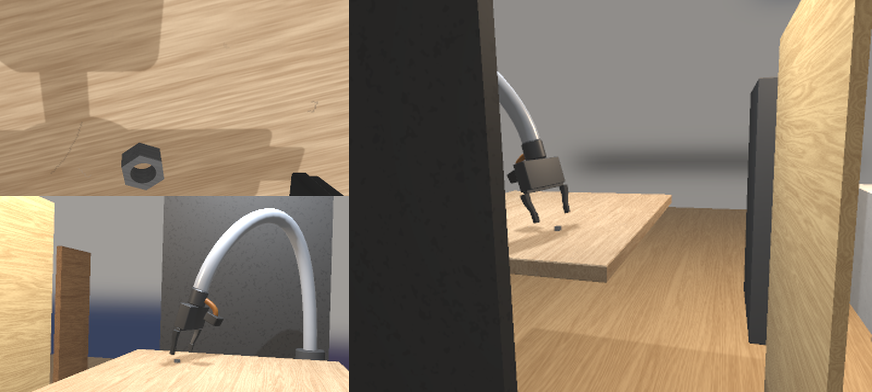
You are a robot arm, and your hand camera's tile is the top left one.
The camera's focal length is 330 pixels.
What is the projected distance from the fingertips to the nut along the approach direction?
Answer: Roughly 2.9cm
